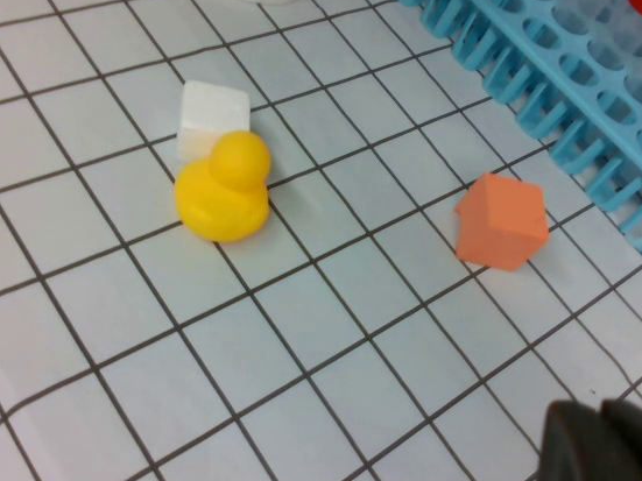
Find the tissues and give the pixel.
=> The camera can't see the tissues from here.
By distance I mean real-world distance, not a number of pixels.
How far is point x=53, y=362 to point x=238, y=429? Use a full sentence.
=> A string stretched from point x=53, y=362 to point x=238, y=429 would measure 3.2 inches.
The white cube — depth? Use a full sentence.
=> Seen from the camera, the white cube lies at a depth of 13.9 inches.
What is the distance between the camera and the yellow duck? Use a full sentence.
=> The range from the camera to the yellow duck is 13.1 inches.
